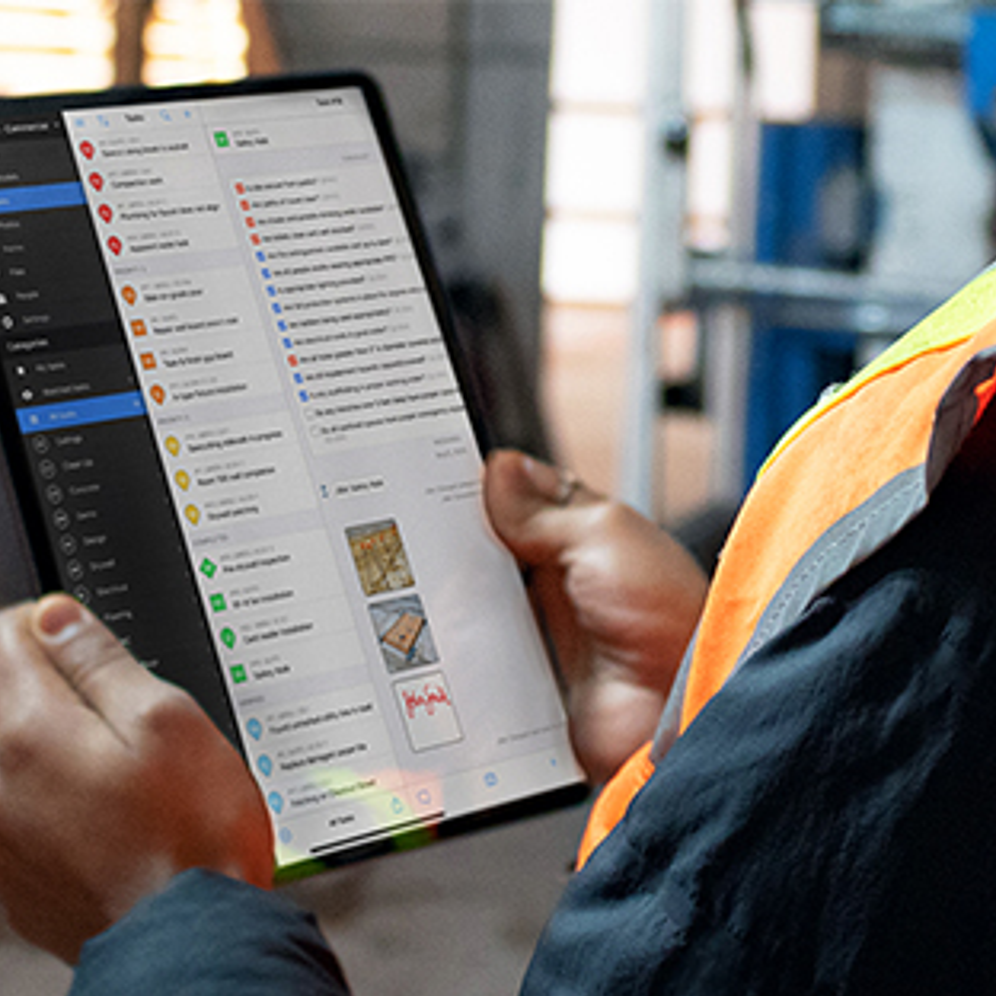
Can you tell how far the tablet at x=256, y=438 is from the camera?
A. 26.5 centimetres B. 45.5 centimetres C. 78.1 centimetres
C
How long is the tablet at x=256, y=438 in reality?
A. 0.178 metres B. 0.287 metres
B
